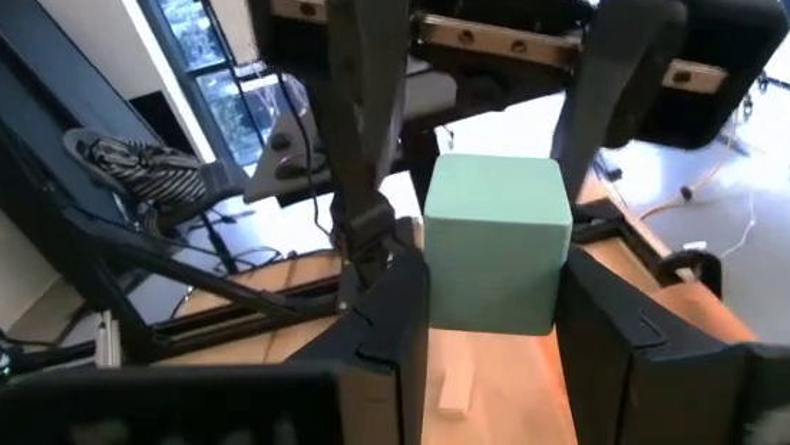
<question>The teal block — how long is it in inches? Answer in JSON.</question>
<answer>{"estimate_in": 1.6}</answer>
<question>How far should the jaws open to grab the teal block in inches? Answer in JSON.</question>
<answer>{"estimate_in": 1.1}</answer>
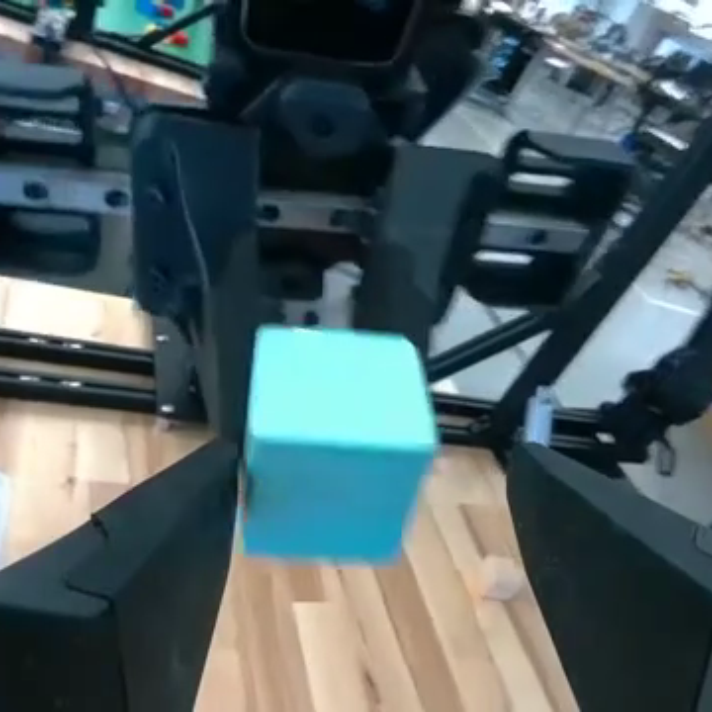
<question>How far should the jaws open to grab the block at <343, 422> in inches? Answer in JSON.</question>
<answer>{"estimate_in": 1.2}</answer>
